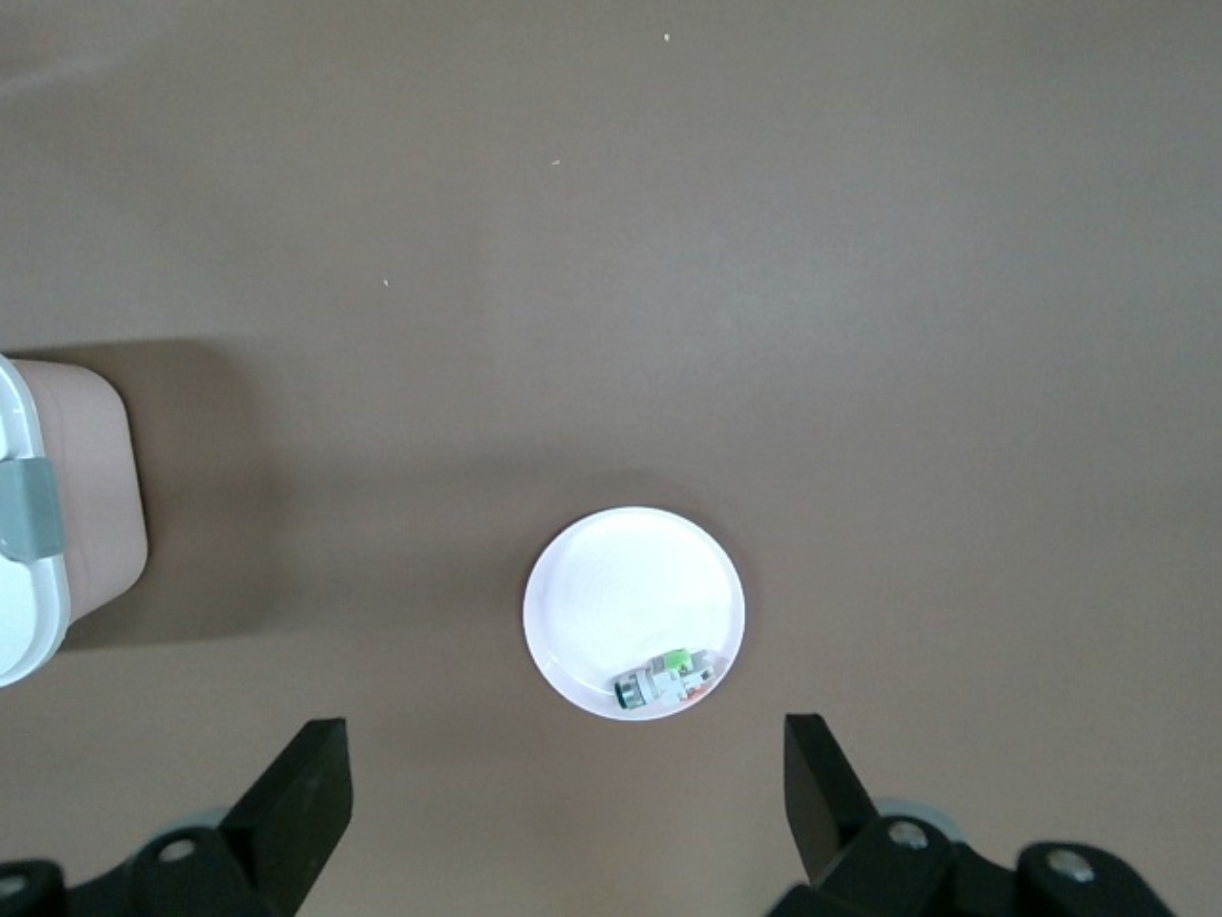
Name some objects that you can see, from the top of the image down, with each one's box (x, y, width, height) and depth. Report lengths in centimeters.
1. white plastic container: [0, 357, 147, 331], 51.0 cm
2. white plate: [523, 506, 222, 214], 62.4 cm

